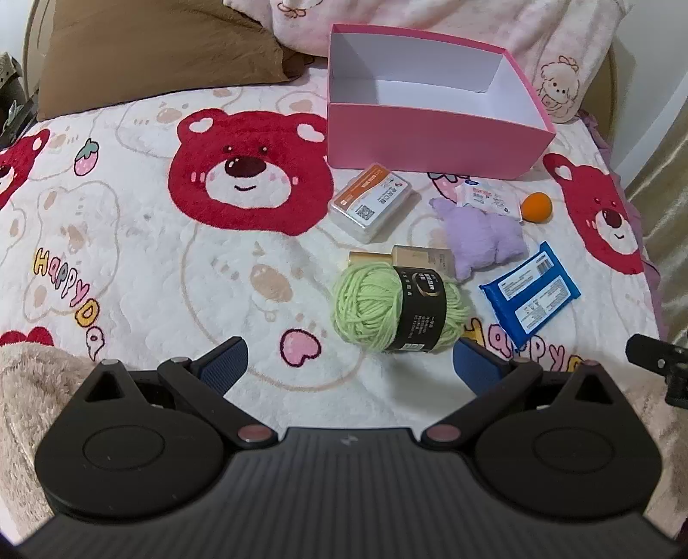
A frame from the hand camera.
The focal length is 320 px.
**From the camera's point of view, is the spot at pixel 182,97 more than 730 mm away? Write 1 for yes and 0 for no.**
0

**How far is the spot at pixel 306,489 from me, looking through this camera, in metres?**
It's roughly 0.045 m from the lens.

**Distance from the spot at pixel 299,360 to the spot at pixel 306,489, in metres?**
roughly 0.255 m

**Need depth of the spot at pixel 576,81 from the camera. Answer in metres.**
It's 0.403 m away.

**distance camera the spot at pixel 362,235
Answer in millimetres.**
That's 347 mm.

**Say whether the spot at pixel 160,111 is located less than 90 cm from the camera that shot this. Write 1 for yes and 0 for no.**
1

